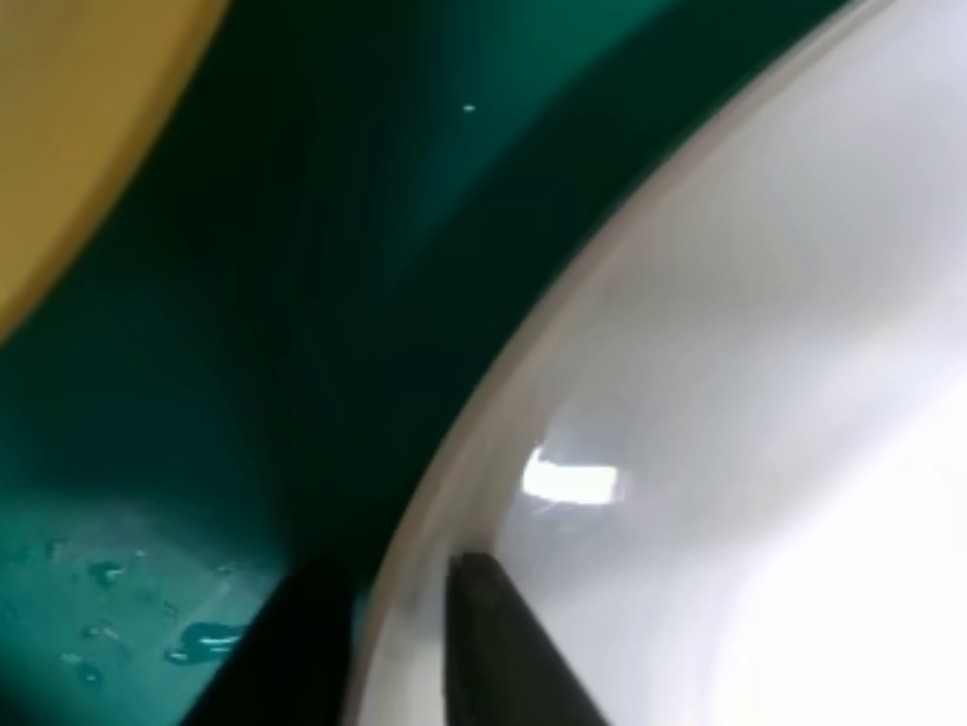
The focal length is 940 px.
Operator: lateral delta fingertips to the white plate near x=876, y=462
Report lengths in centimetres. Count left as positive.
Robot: -5.2
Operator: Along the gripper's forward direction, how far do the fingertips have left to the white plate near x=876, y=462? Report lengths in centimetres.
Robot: 0.9
